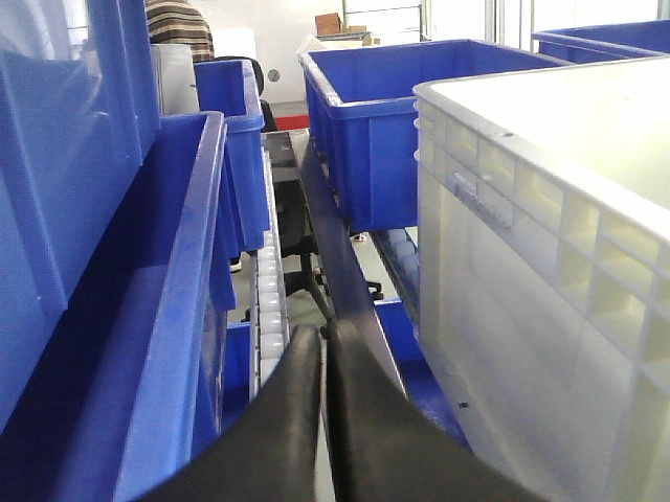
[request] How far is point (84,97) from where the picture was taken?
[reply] Approx. 0.298 meters
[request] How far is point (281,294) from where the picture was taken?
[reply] Approx. 0.553 meters
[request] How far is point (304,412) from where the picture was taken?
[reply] Approx. 0.080 meters
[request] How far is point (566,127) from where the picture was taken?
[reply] Approx. 0.397 meters
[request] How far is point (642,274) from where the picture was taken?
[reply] Approx. 0.165 meters
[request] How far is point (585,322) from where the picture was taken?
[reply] Approx. 0.205 meters
